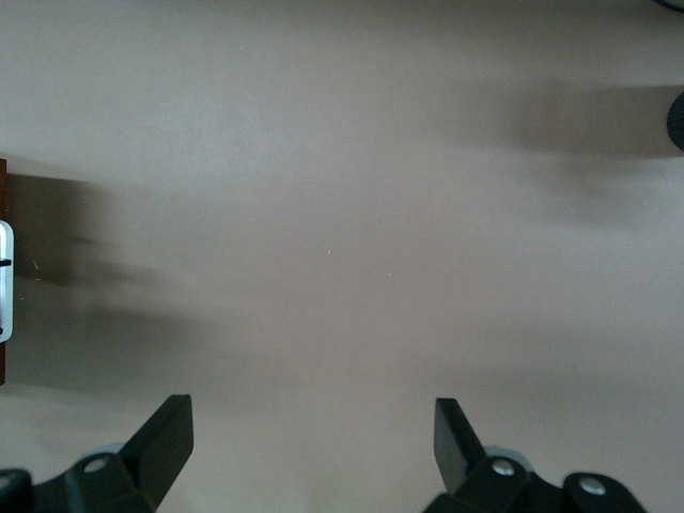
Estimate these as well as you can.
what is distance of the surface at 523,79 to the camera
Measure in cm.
58.2 cm

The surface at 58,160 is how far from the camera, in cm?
66.3 cm

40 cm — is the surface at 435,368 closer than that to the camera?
no

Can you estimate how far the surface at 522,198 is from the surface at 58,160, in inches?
28.7 in

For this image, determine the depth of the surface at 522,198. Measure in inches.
23.7 in

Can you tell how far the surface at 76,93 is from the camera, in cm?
64.6 cm

